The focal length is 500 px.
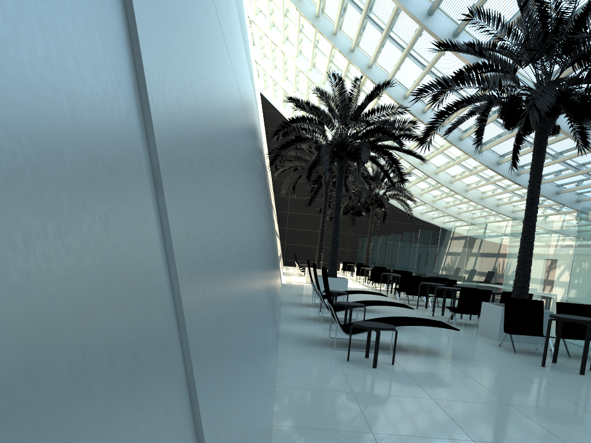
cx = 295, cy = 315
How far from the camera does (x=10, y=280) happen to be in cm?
56

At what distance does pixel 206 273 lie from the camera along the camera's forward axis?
1.78 metres

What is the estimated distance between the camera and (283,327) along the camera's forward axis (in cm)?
899

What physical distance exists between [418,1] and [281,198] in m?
25.4

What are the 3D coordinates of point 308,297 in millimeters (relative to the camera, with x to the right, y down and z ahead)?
(391, -535, 15166)

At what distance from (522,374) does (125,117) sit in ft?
22.2

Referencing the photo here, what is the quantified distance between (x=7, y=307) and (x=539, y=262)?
1276cm

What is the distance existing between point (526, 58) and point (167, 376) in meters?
10.4

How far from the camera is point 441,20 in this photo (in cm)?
1462

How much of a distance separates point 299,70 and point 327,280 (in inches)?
902

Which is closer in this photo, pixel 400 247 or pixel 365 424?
pixel 365 424

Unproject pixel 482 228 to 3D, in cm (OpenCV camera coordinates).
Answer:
(560, -258, 1504)

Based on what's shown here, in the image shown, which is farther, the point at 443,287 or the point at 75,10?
the point at 443,287

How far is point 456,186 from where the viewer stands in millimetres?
27196

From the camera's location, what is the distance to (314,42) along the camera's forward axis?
74.5ft

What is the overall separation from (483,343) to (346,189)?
14790 mm

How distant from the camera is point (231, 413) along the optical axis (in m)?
1.92

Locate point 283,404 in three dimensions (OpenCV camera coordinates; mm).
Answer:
(-112, 806, 4557)

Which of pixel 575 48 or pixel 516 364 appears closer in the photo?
pixel 516 364

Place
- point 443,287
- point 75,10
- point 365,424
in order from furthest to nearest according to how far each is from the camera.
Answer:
1. point 443,287
2. point 365,424
3. point 75,10

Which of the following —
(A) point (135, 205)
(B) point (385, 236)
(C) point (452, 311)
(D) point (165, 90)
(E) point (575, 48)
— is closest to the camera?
(A) point (135, 205)

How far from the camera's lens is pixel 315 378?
5564mm

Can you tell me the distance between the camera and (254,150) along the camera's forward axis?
867 centimetres
